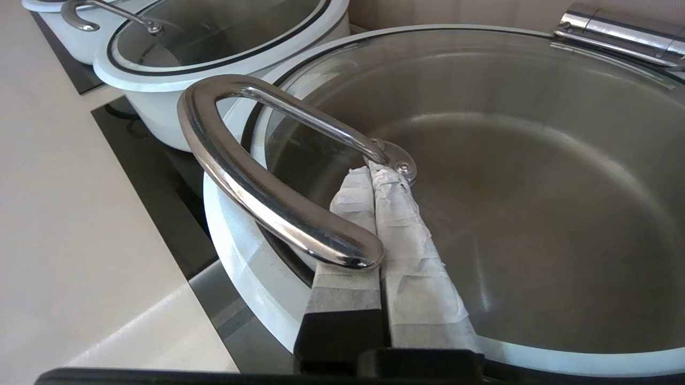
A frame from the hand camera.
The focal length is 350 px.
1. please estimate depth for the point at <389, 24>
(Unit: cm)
52.4
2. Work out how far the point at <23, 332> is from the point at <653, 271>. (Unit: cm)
52.1
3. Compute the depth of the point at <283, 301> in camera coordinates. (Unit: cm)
11.8
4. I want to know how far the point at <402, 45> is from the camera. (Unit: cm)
30.6
